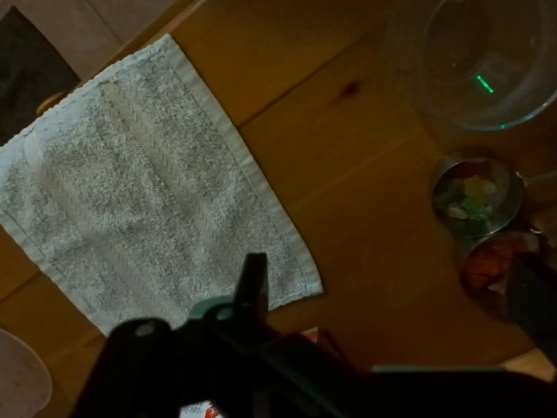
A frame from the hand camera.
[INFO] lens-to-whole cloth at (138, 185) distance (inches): 14.7
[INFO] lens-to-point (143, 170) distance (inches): 14.3
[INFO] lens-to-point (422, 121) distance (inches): 12.7
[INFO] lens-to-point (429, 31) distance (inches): 11.7
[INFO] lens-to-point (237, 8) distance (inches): 12.2
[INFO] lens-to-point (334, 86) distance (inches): 12.7
